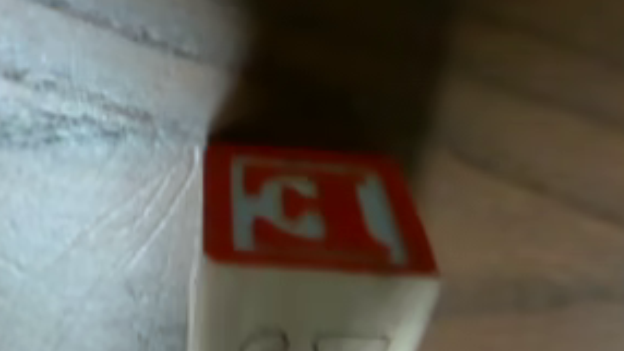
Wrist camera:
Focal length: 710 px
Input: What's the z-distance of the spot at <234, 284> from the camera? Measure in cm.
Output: 8.0 centimetres
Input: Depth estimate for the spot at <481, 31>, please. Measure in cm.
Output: 10.6 centimetres
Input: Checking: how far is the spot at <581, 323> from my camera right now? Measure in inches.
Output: 5.5 inches
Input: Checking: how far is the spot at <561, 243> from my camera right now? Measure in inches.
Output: 5.0 inches
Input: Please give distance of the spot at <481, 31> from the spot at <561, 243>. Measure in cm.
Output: 4.3 centimetres
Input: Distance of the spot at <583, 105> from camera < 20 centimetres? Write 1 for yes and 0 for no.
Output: 1
